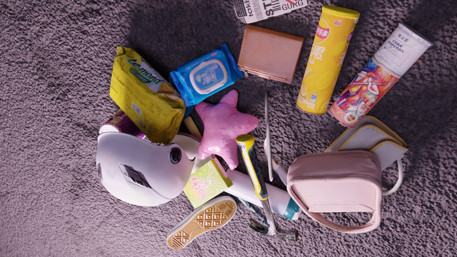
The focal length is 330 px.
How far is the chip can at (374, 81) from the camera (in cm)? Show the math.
Edges: (418, 32), (335, 118)
True span across the line of sight ≈ 23.8 cm
Apparent span = √((418 - 335)² + (118 - 32)²) = 120 px
Distance from the camera = focal length · true span / apparent span = 330 · 23.8 / 120 = 65.5 cm
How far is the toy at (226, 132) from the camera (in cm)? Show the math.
Edges: (232, 89), (232, 169)
True span across the line of sight ≈ 19.7 cm
Apparent span = 169 - 89 = 80 px
Distance from the camera = focal length · true span / apparent span = 330 · 19.7 / 80 = 81.3 cm
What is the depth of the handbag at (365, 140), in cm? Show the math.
Edges: (340, 135), (402, 182)
True span across the line of sight ≈ 17.5 cm
Apparent span = √((402 - 340)² + (182 - 135)²) = 78 px
Distance from the camera = focal length · true span / apparent span = 330 · 17.5 / 78 = 74.0 cm
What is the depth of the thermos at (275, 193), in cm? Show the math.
Edges: (231, 181), (301, 210)
True span across the line of sight ≈ 20.2 cm
Apparent span = √((301 - 231)² + (210 - 181)²) = 76 px
Distance from the camera = focal length · true span / apparent span = 330 · 20.2 / 76 = 87.7 cm
